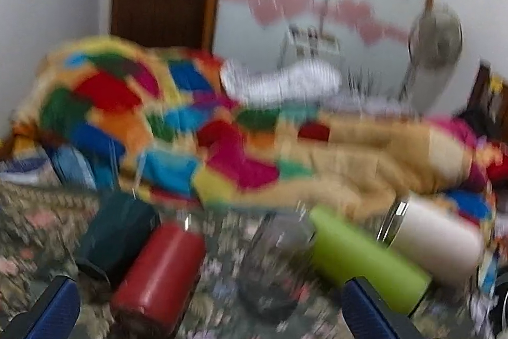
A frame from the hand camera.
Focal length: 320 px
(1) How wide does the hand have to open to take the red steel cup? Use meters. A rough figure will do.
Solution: About 0.06 m.
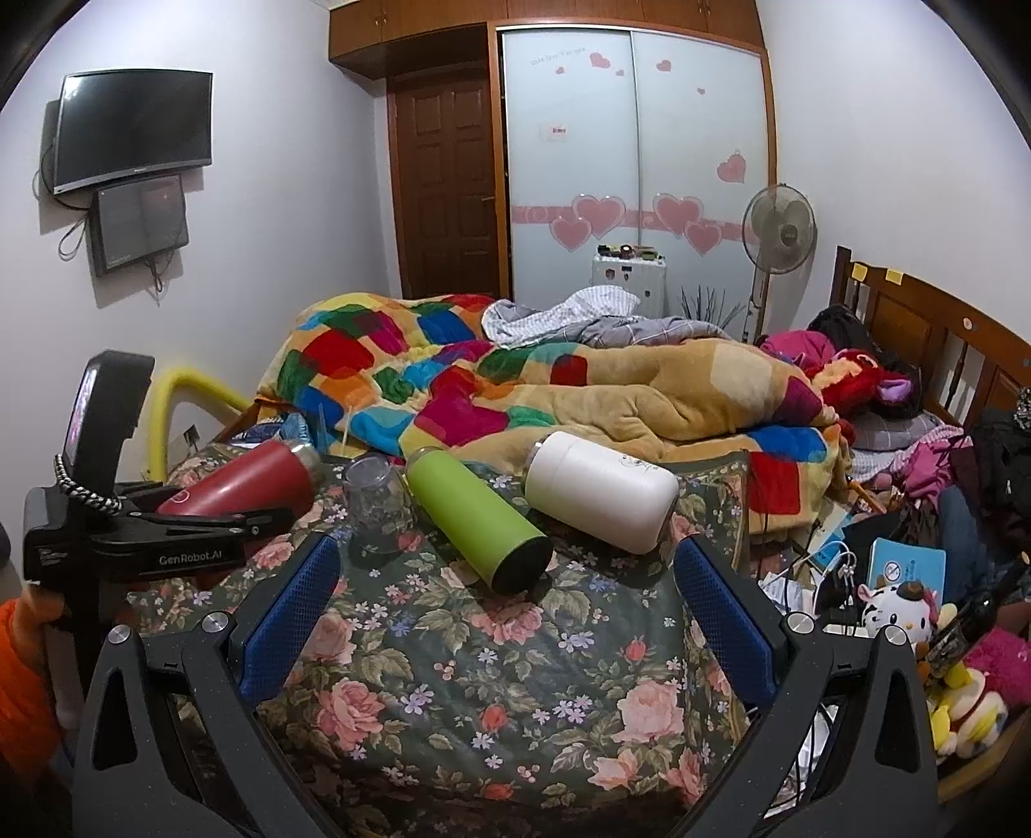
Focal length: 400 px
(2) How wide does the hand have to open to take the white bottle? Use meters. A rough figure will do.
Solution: About 0.08 m.
